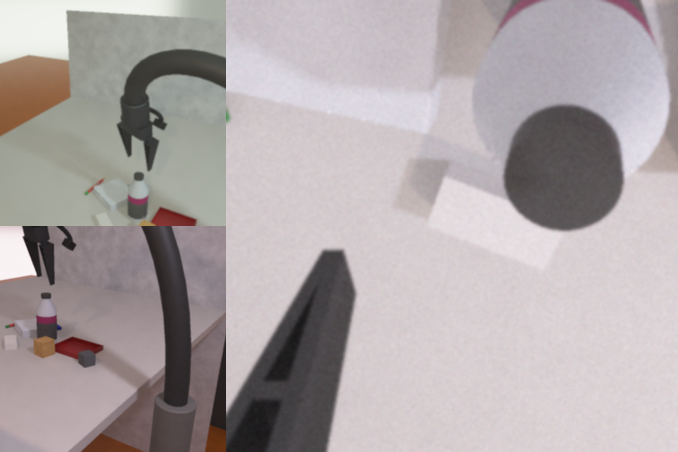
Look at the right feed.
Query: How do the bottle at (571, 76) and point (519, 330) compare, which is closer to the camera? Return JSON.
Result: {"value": "bottle at (571, 76)"}
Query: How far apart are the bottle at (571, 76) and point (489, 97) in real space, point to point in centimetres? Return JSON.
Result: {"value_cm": 2.9}
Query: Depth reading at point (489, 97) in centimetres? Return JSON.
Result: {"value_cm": 17.4}
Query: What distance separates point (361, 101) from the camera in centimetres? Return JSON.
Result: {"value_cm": 28.8}
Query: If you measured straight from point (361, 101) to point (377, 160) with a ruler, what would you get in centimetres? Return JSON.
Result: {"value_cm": 5.3}
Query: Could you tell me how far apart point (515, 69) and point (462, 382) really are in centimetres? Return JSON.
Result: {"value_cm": 30.1}
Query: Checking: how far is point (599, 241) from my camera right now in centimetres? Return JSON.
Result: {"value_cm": 33.5}
